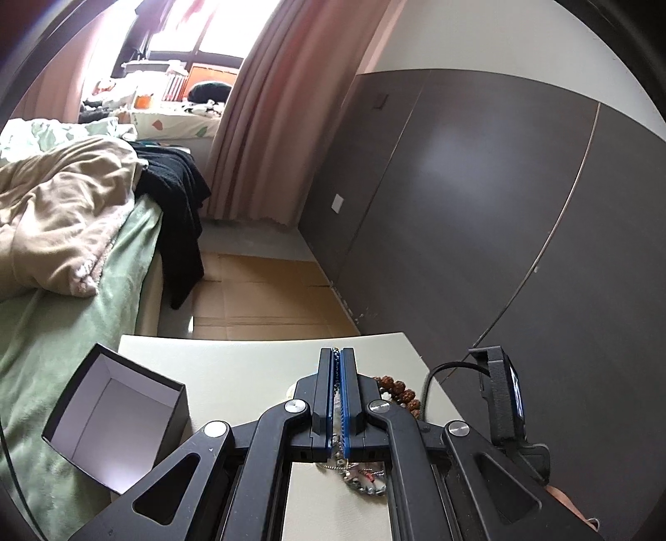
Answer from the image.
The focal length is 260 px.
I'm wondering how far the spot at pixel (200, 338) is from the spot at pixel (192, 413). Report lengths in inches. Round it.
approximately 26 in

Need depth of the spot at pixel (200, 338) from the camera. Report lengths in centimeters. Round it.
approximately 79 cm

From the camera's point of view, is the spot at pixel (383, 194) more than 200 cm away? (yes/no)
no

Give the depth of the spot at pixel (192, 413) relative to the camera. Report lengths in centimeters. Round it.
approximately 21 cm

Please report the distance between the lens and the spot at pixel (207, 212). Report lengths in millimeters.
approximately 1357 mm

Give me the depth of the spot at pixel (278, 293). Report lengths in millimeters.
approximately 1137 mm

